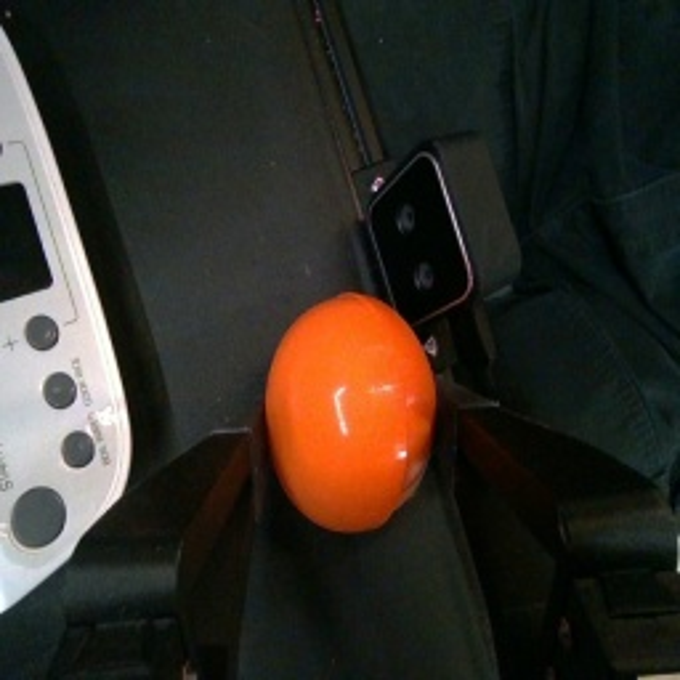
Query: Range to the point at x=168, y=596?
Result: 7 cm
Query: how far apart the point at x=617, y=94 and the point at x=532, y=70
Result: 8 cm
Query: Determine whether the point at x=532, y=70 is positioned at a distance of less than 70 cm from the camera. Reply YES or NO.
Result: YES
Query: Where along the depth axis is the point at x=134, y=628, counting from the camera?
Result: 7 cm
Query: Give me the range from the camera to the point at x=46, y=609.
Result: 13 cm
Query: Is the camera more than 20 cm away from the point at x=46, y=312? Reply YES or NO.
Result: NO
